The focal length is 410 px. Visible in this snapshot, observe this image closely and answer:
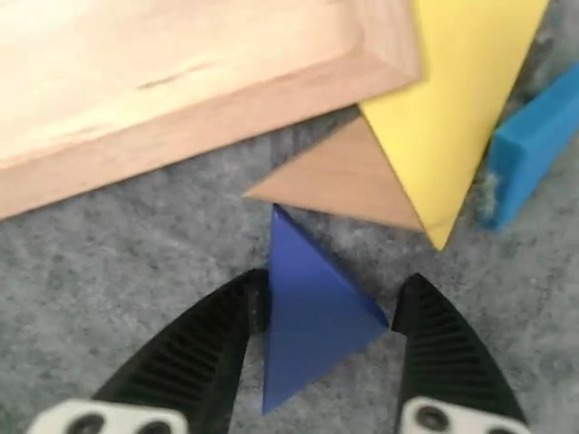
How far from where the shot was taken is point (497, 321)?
0.424ft

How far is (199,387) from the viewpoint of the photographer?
0.082 m

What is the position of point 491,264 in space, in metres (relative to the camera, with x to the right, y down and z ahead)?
(0.057, 0.014, 0.122)

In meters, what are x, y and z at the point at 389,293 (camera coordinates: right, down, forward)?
(0.027, 0.023, 0.121)

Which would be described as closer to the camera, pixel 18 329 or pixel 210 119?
pixel 210 119

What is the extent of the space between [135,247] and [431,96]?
0.084 meters

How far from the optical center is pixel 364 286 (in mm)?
120

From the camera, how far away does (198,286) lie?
0.376 feet

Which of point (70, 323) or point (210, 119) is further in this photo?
point (70, 323)

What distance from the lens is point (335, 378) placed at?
13.1 centimetres

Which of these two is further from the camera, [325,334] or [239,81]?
[325,334]

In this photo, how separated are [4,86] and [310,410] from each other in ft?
0.404

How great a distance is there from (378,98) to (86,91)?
0.065 metres

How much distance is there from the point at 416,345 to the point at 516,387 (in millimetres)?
73

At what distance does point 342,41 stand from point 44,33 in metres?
0.063

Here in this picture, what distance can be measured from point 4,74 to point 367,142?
0.264ft

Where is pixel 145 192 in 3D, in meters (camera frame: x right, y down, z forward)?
(-0.039, -0.006, 0.104)

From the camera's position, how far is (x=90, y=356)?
4.75 inches

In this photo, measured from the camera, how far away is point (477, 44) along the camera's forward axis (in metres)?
0.091

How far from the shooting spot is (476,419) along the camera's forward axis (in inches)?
2.85

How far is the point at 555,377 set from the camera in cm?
13.9
